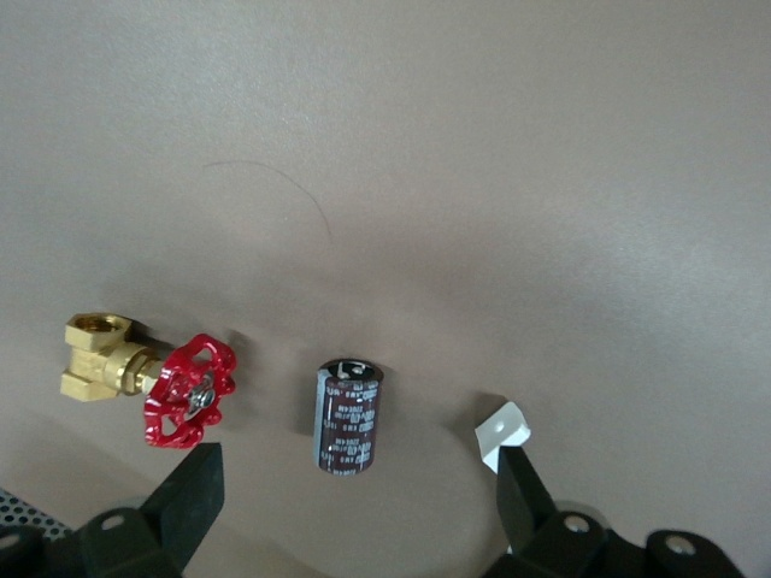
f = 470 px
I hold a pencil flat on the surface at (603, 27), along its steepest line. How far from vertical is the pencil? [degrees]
90°
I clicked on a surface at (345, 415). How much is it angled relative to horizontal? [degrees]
1°
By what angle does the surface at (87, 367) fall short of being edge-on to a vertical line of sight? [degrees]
78°
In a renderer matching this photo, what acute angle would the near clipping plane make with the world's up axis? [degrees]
77°
